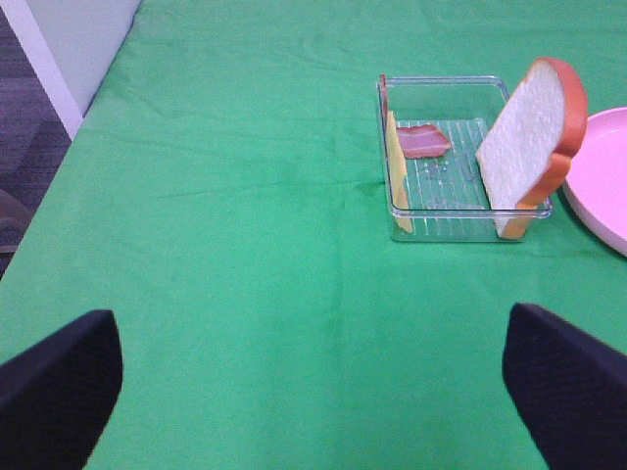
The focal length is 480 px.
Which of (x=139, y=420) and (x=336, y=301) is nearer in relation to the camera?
(x=139, y=420)

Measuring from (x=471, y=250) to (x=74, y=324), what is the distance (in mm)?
382

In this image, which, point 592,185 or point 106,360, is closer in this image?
point 106,360

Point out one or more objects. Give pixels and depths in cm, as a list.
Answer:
- floor (39, 117): 156.7 cm

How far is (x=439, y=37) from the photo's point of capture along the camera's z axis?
0.659 m

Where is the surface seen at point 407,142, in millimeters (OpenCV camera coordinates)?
(102, -76, 518)

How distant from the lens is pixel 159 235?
45.0 centimetres

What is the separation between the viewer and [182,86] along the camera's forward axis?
0.597 meters

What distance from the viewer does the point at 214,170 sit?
0.503m

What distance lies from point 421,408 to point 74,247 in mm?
327

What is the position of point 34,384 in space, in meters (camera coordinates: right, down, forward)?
(-0.049, 0.030, 0.086)

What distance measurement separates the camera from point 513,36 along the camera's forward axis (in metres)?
0.657

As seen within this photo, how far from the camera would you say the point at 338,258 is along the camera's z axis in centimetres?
43.0

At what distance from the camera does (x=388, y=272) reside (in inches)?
16.53

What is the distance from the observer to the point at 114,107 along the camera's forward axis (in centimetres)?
57.2

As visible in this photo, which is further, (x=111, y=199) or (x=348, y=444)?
(x=111, y=199)

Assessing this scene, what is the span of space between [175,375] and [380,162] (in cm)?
28.6

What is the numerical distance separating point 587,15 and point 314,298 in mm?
594
